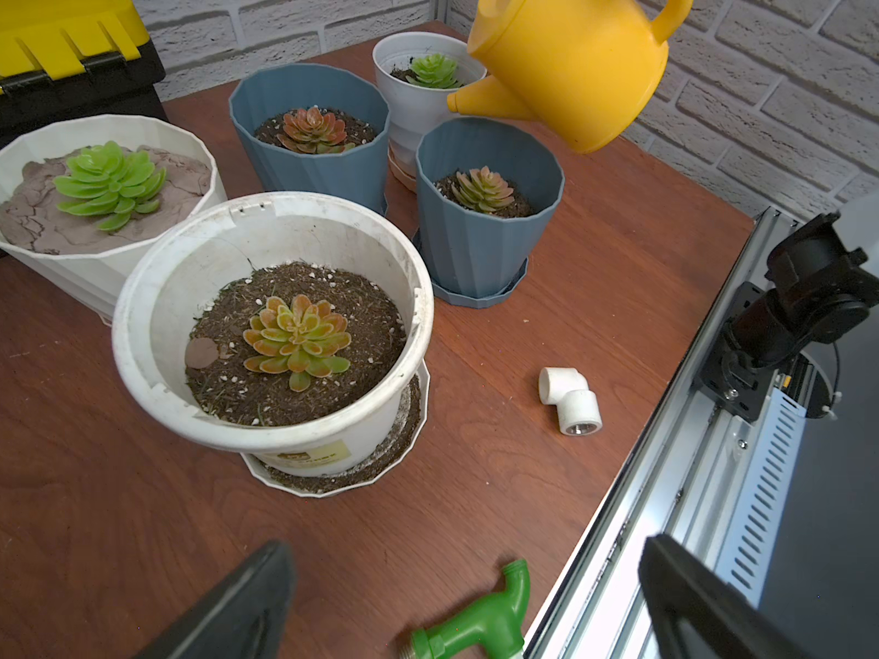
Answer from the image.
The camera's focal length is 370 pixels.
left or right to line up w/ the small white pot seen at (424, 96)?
left
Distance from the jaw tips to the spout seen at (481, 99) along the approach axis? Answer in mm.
297
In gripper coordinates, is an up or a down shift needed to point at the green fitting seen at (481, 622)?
down
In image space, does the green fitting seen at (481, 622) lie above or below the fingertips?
below
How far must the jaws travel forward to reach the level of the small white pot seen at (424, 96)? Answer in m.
0.405
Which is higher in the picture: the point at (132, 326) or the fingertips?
the point at (132, 326)
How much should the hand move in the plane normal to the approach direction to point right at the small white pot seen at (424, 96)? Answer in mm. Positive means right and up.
[-48, 127]
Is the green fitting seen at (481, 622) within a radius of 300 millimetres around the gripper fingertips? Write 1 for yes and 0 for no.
1
